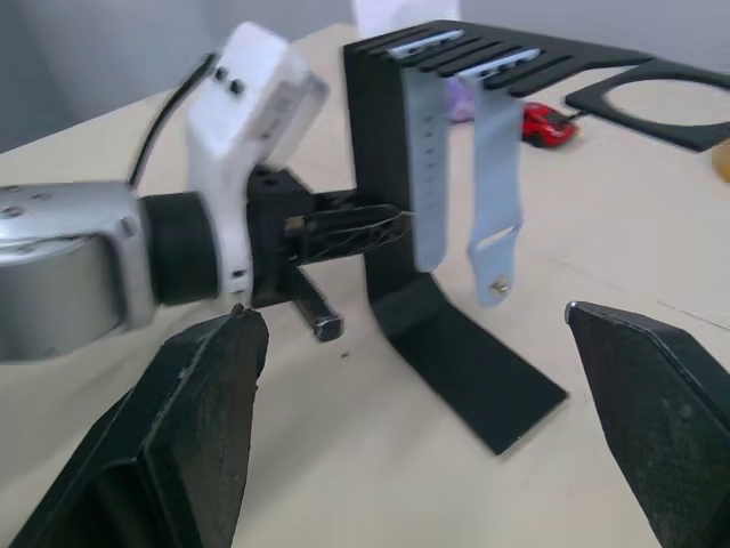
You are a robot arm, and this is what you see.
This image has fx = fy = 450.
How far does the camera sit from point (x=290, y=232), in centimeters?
Around 19.1 centimeters.
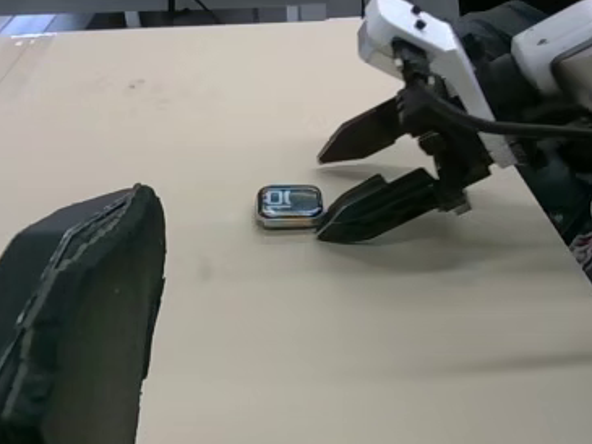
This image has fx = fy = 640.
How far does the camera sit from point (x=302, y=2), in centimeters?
Around 91.5 centimeters.
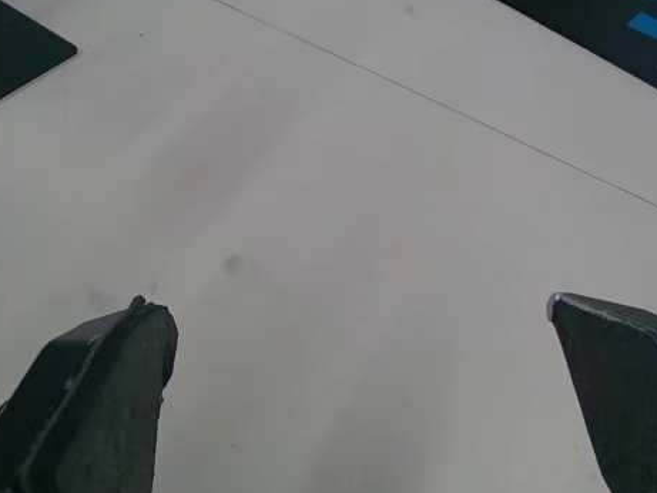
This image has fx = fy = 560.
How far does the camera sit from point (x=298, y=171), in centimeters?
Around 25.9 centimeters.
